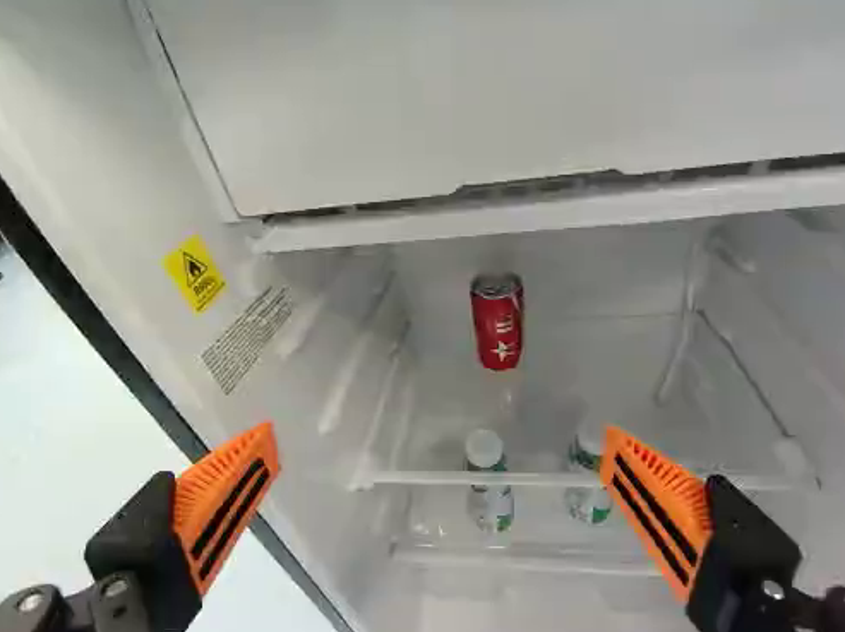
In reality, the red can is 5.2 centimetres wide.
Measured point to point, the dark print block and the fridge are 12.5 centimetres apart.
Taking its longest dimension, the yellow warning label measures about 3.2 centimetres.
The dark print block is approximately 2.8 centimetres in width.
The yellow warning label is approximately 2.3 centimetres in width.
